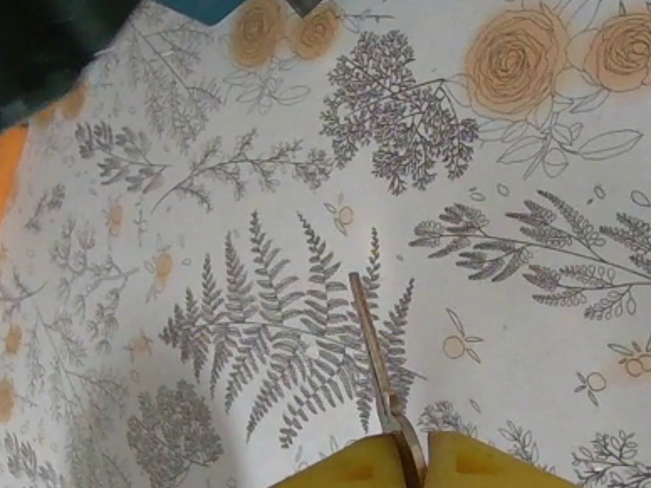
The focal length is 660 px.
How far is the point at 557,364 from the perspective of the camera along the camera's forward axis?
0.668 feet

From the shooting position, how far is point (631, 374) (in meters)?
0.188

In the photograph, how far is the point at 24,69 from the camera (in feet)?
0.425

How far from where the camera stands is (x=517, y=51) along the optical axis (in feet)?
0.741

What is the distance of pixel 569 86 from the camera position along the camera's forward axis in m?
0.211

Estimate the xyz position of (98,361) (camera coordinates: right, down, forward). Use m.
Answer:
(-0.127, 0.066, 0.387)

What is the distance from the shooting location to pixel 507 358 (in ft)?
0.708

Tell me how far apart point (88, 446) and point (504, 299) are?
26.9 cm

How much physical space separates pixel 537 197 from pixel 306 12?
0.461ft

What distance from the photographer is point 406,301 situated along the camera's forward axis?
247 millimetres

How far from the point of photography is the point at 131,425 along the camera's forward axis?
14.07 inches

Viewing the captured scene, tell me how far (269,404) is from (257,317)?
39 millimetres

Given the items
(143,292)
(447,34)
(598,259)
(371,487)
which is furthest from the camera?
(143,292)

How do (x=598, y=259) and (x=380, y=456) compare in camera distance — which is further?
(x=598, y=259)

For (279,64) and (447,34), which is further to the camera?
(279,64)

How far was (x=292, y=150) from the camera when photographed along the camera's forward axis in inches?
11.77

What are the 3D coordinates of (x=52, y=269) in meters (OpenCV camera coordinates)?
(-0.171, 0.015, 0.435)

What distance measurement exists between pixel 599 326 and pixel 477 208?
6.0cm

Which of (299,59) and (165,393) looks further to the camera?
(165,393)

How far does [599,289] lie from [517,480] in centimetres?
13.9

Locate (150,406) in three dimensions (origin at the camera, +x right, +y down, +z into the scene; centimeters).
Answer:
(-8.8, 8.3, 34.8)

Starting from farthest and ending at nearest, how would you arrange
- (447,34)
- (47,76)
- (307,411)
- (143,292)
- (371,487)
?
(143,292) → (307,411) → (447,34) → (47,76) → (371,487)

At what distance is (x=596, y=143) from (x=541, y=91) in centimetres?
2.9
